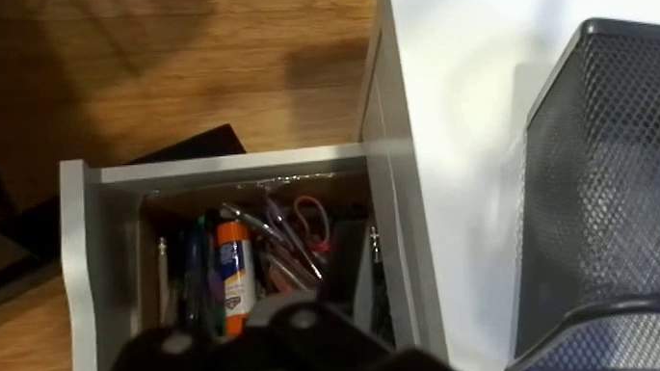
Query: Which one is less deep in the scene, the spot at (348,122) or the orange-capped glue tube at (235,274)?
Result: The orange-capped glue tube at (235,274) is nearer.
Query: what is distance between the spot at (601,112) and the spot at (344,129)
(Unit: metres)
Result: About 0.887 metres.
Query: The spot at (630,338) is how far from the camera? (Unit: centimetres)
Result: It's 26.8 centimetres away.
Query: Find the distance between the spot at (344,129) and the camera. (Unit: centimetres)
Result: Approximately 111.2 centimetres.
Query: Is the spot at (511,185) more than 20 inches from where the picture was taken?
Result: Nope
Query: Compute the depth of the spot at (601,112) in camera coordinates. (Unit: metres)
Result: Looks like 0.230 metres.
